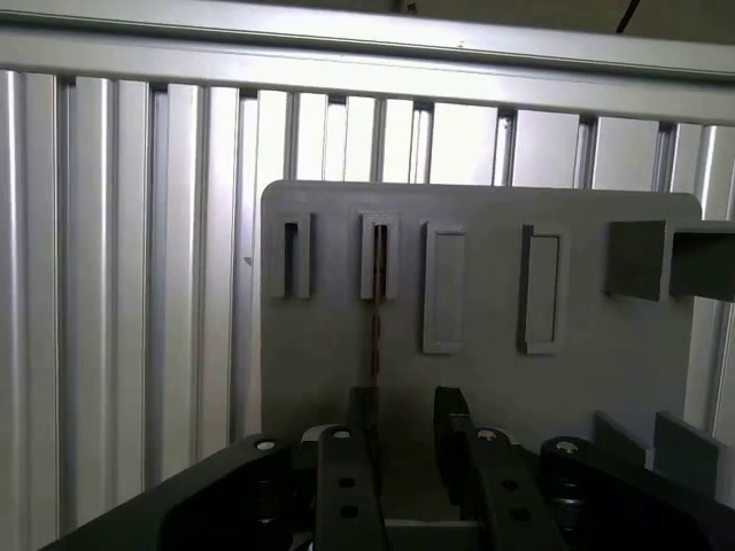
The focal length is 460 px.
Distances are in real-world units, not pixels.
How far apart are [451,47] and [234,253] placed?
136mm

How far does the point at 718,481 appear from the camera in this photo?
0.616ft

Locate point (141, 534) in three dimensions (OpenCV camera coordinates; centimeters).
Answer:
(-3.7, 4.2, 7.4)

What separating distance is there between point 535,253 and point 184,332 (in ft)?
0.54

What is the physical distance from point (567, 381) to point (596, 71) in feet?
0.49

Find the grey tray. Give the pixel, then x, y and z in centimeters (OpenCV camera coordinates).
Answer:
(482, 380), at (5.4, 4.7, 21.3)

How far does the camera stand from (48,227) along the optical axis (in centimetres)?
20.3

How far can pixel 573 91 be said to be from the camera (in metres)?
0.21

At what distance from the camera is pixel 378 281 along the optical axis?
0.20 m

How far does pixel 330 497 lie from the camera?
8.4 centimetres

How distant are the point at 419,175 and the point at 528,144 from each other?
53 millimetres

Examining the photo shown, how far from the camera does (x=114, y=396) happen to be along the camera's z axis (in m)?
0.21

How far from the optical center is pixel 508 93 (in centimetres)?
20.9

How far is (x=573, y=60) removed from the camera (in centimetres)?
20.8

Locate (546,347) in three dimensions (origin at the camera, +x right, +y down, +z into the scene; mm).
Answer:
(81, 30, 205)
